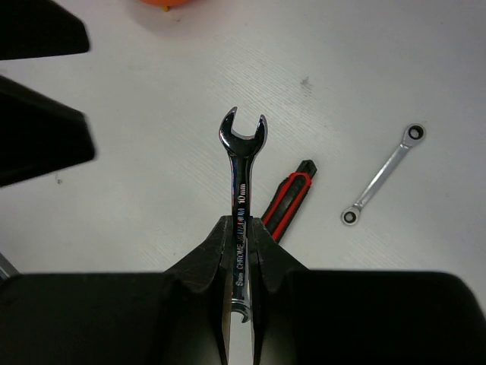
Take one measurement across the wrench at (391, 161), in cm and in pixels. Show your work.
True size ~ 13.8 cm
Opposite edges: (343, 223), (421, 125)
Size in pixels = sqrt((421 - 343)**2 + (223 - 125)**2) = 125 px
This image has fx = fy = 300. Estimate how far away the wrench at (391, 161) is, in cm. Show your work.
Depth = focal length * true size / size in pixels = 300 * 13.8 / 125 = 33.1 cm
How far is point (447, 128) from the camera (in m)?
0.328
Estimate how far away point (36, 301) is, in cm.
3.2
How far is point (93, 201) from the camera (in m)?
0.402
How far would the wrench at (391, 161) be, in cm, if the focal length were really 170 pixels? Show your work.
Depth = focal length * true size / size in pixels = 170 * 13.8 / 125 = 18.8 cm
